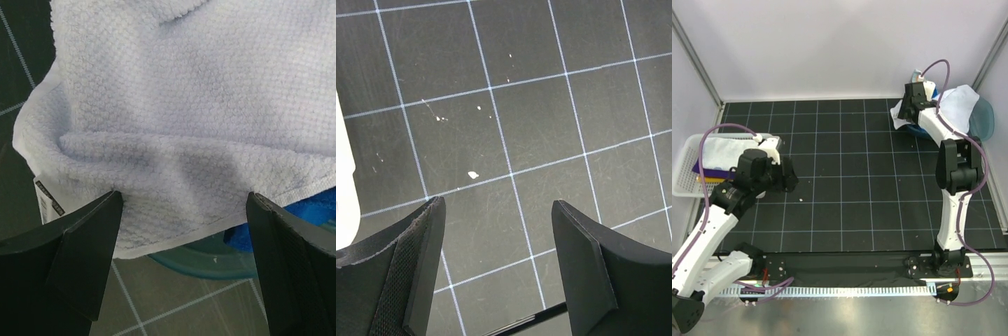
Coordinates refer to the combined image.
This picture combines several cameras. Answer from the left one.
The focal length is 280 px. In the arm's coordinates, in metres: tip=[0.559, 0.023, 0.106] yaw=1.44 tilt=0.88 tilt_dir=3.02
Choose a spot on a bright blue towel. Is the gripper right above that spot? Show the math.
Bright blue towel: at (327, 211)
Spot straight below the gripper: (183, 199)
Offset right in the image ≈ 0.091 m
Offset up in the image ≈ -0.007 m
Image right, in the arm's axes = (cos(yaw), sin(yaw)) = (cos(1.44), sin(1.44)) = (0.130, 0.991)
Image up, in the arm's axes = (-sin(yaw), cos(yaw)) = (-0.991, 0.130)
Move = offset right × image right + offset up × image up = 0.091 × (0.130, 0.991) + (-0.007) × (-0.991, 0.130) = (0.019, 0.089) m
Goal = tip + move = (0.559, 0.023) + (0.019, 0.089) = (0.578, 0.112) m
Distance to move = √(0.019² + 0.089²) = 0.091 m
Lined up (within 0.02 m)? 0.091 ≥ 0.02, so no
